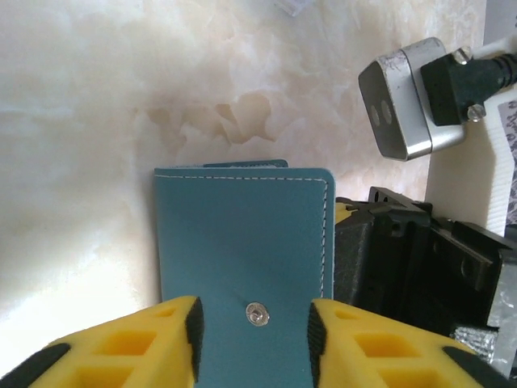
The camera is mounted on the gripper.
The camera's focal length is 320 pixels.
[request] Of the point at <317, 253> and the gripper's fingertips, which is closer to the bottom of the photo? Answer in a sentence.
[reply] The gripper's fingertips are nearer the bottom of the photo than the point at <317, 253>.
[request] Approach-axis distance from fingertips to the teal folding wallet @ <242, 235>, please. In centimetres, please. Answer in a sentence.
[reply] Along the gripper's pointing direction, the teal folding wallet @ <242, 235> lies ahead of the fingertips by 2.0 centimetres.
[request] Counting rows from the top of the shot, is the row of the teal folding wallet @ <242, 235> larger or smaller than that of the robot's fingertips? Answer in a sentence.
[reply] The row number is smaller for the teal folding wallet @ <242, 235>.
